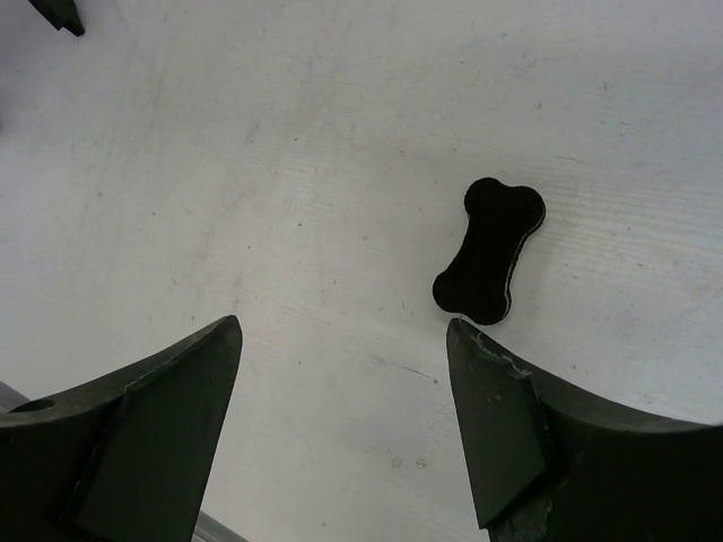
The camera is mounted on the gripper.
Q: Which is the more distant of the small black eraser at (488,252) and point (487,343)?
A: the small black eraser at (488,252)
Q: how far away is point (297,504) from the camera in this shot
Report lengths in mm.
A: 290 millimeters
Q: Distance of point (112,330) relative to point (122,115)? Report lengths in mm.
A: 177 millimeters
